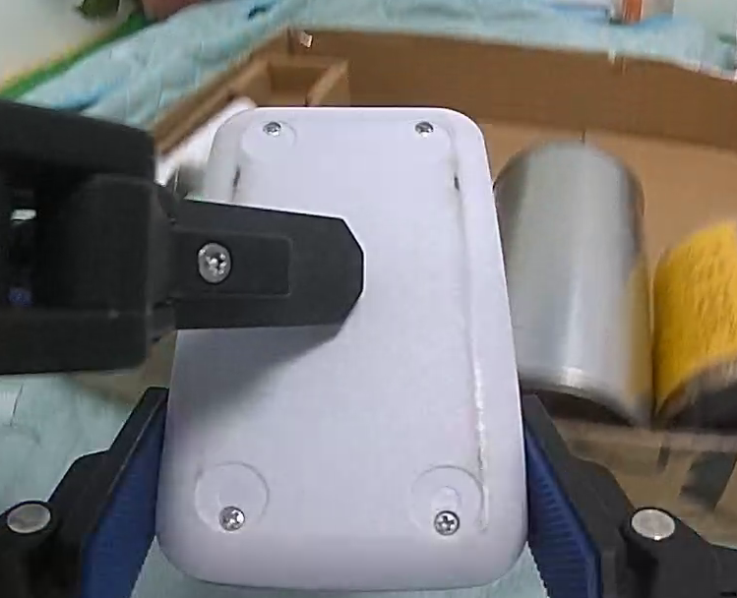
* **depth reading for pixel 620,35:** 72 cm.
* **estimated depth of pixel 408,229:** 12 cm.
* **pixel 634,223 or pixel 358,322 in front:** Pixel 358,322.
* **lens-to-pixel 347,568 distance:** 9 cm.
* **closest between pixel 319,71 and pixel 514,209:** Pixel 514,209.
